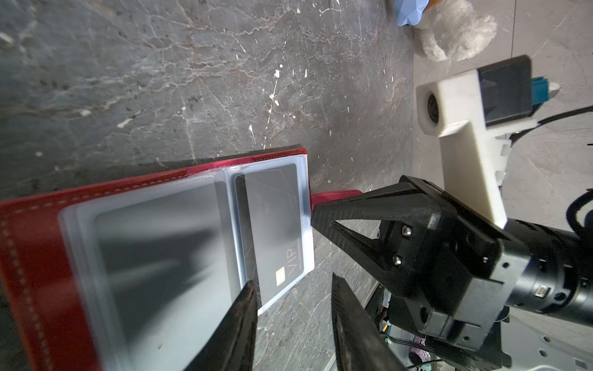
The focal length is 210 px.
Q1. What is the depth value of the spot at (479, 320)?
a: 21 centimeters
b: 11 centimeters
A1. b

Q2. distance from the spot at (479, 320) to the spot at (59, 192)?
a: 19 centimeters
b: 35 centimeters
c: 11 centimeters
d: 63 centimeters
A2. a

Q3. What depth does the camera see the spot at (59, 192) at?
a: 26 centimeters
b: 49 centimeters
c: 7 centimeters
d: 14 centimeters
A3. c

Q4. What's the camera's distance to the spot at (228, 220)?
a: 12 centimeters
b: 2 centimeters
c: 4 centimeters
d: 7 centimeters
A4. a

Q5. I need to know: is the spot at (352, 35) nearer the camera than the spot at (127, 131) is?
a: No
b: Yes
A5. a

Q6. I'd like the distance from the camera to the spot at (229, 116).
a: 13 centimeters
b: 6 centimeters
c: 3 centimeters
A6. a

